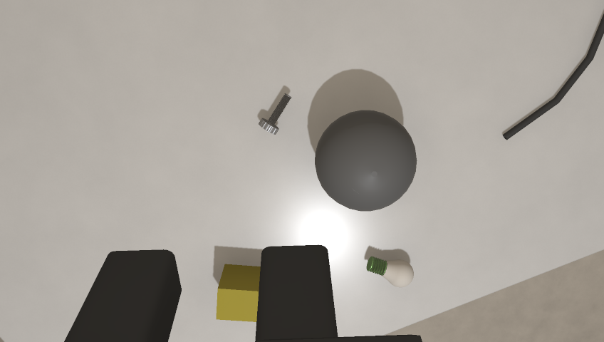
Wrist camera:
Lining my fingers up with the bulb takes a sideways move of 89mm right.
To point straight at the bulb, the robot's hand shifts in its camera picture down.
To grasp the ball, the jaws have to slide right.
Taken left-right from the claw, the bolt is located 4mm right.
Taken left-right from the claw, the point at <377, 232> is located 80mm right.
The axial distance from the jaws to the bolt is 223mm.
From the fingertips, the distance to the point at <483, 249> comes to 313mm.
